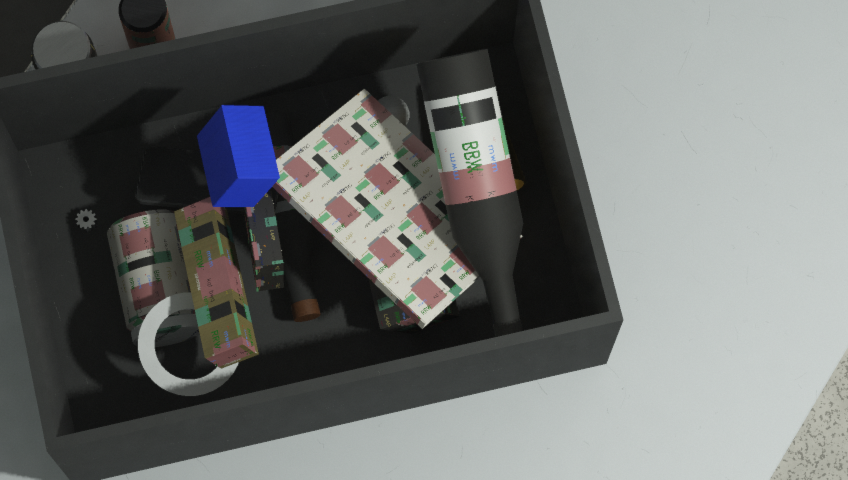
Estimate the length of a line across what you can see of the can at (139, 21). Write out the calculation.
True size ≈ 5.1 cm
Edges: (122, 26), (168, 14)
Size in pixels = √((168 - 122)² + (26 - 14)²) = 48 px
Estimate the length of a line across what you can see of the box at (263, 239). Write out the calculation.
True size ≈ 9.5 cm
Edges: (257, 203), (271, 288)
Size in pixels = √((271 - 257)² + (288 - 203)²) = 86 px
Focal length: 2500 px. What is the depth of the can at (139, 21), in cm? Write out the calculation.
Depth = focal length × true size / size in pixels = 2500 × 5.1 / 48 = 265.6 cm
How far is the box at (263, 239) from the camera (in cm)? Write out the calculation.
Depth = focal length × true size / size in pixels = 2500 × 9.5 / 86 = 276.2 cm
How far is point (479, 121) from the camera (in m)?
2.58
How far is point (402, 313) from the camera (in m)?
2.70
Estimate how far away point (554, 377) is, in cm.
276.5
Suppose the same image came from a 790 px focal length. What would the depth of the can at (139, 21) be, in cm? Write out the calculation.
Depth = focal length × true size / size in pixels = 790 × 5.1 / 48 = 83.9 cm
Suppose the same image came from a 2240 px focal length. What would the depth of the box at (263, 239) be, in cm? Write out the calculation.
Depth = focal length × true size / size in pixels = 2240 × 9.5 / 86 = 247.4 cm
